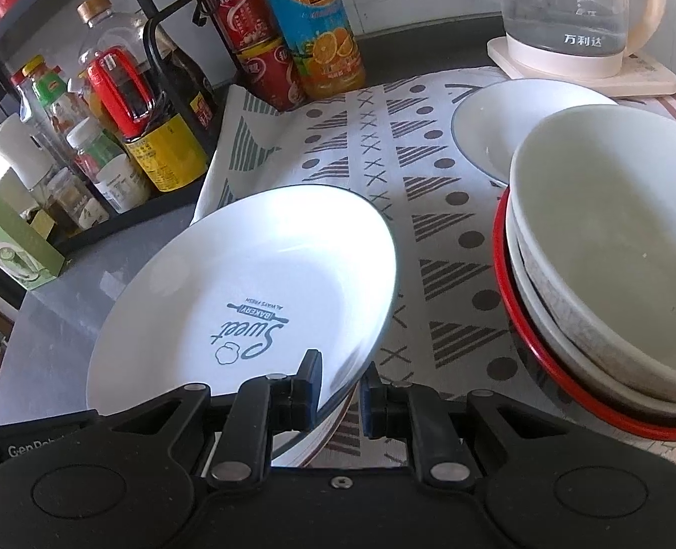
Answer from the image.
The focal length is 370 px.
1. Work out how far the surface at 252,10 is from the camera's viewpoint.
Around 35.0 centimeters.
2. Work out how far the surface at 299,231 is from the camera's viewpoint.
Around 21.5 centimeters.
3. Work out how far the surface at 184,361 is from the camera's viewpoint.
Around 19.8 centimeters.
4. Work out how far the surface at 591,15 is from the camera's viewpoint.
Around 22.3 centimeters.
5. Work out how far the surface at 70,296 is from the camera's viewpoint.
Around 38.5 centimeters.
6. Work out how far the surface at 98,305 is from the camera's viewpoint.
Around 35.2 centimeters.
